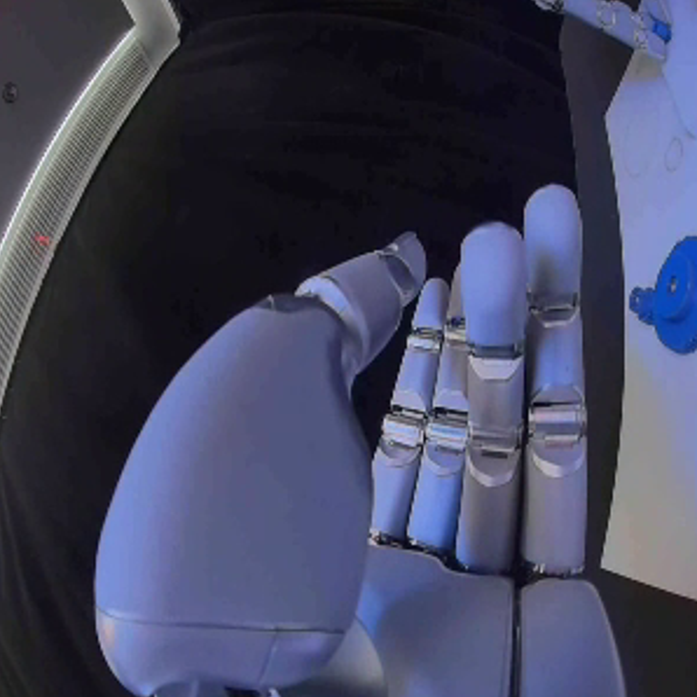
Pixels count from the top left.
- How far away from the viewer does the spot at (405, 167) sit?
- 685 millimeters.
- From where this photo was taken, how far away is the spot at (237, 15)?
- 890 millimeters.
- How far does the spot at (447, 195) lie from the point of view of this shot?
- 661 millimeters.
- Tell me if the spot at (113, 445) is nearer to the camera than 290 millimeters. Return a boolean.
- False
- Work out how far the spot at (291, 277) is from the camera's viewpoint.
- 666 millimeters.
